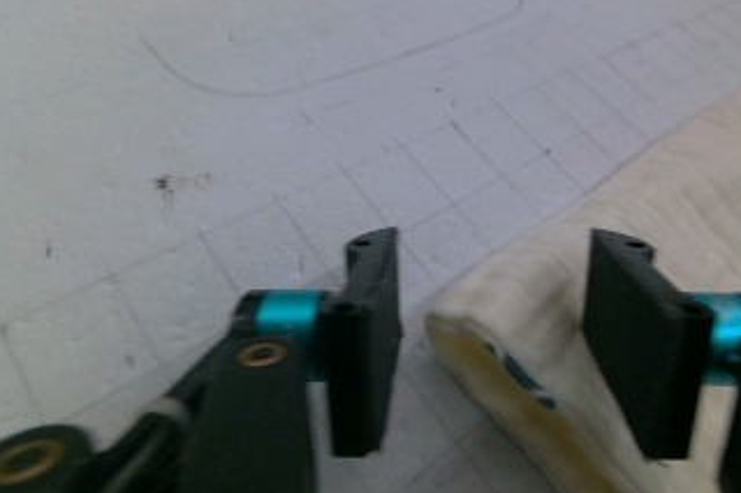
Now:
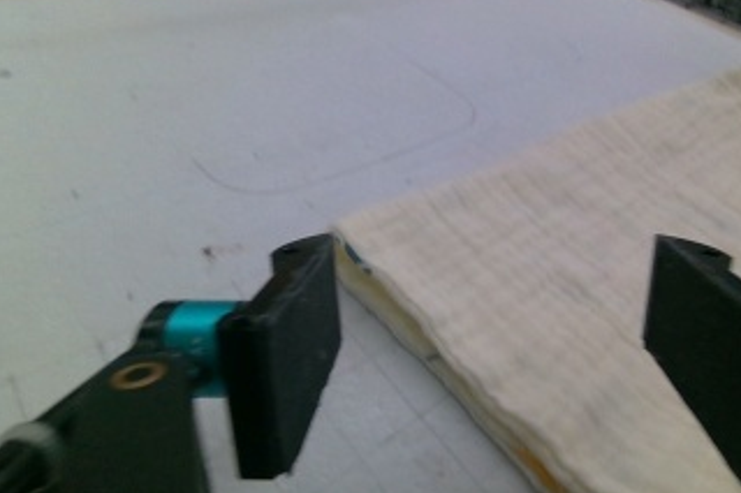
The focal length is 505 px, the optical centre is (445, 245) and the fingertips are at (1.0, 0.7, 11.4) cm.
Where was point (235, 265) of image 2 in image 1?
[201, 205]
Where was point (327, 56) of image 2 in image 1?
out of view
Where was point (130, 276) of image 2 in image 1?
[49, 219]
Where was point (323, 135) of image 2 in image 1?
[324, 13]
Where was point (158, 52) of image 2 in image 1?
out of view
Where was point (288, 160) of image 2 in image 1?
[276, 49]
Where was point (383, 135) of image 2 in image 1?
[404, 19]
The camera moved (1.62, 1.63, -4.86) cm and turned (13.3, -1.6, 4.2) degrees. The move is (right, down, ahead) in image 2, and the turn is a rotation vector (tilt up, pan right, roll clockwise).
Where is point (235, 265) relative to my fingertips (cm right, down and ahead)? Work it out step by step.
Match in image 1: (201, 205)
Lens distortion: small
With the camera's turn undone = (201, 205) rotated by (-13.3, 1.6, -4.2) degrees = (217, 340)
Shift in y = 340 − 265 = 75 px
Pixels from centre = 340 − 245 = 95 px
Depth = (focal length × move down − pixels from centre × move ahead) / shift = (505 × 1.63 − 95 × (-4.86)) / 75 = (823.15 − (-461.7)) / 75 = 1284.85 / 75 = 17.1 cm
Right of the camera = (x − centre x) × depth / focal length = (235 − 445) × 17.1 / 505 = -7.1 cm
Down from the camera = (y − centre y) × depth / focal length = (265 − 245) × 17.1 / 505 = 0.7 cm
Offset = (right, down, depth) − fingertips = (-7.1, 0.7, 17.1) − (1.0, 0.7, 11.4) = (-8.1, 0.0, 5.7) cm
Between the fingers? no
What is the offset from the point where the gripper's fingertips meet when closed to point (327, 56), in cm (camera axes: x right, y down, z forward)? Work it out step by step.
Match in image 1: out of view, so can't triangulate
Depth ≈ 29.3 cm
Right of the camera = (x − centre x) × depth / focal length = (327 − 445) × 29.3 / 505 = -6.8 cm
Down from the camera = (y − centre y) × depth / focal length = (56 − 245) × 29.3 / 505 = -11.0 cm
Offset = (right, down, depth) − fingertips = (-6.8, -11.0, 29.3) − (1.0, 0.7, 11.4) = (-7.8, -11.7, 17.9) cm
Between the fingers? no
